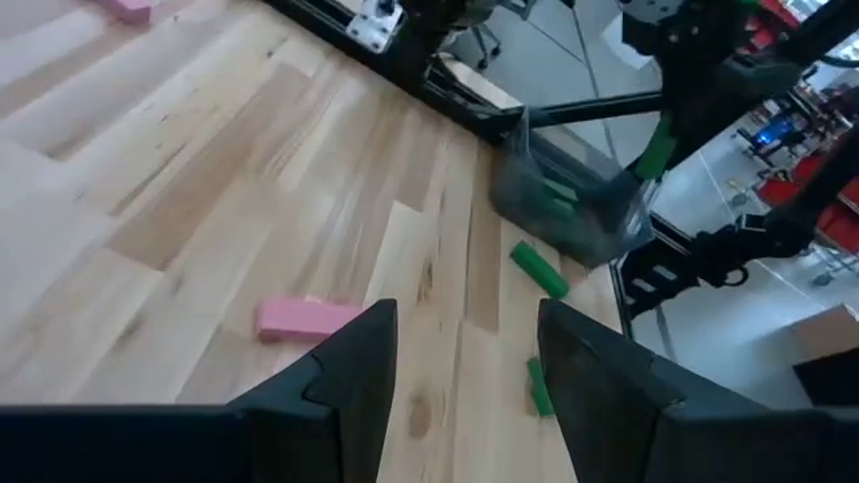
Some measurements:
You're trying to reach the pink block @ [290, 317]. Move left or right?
Left.
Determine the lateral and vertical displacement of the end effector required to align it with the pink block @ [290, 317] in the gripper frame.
Left: 10.6 centimetres, down: 9.1 centimetres.
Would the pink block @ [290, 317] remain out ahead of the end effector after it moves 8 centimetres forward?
Yes.
